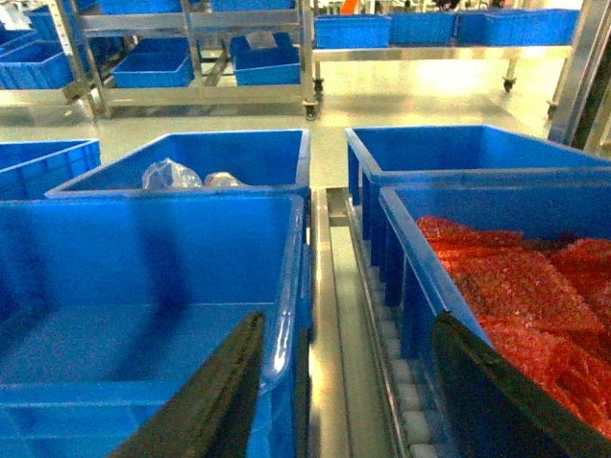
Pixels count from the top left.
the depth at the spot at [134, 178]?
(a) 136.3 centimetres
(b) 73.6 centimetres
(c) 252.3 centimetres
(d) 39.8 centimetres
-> b
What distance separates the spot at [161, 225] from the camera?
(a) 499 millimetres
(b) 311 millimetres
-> a
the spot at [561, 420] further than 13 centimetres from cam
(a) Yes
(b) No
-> b
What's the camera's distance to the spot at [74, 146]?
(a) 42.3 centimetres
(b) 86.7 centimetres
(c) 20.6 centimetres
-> b
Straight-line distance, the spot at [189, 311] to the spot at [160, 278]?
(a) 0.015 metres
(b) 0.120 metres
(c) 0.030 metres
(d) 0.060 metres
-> d
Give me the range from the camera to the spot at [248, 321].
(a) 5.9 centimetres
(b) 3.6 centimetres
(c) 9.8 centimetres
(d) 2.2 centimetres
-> c
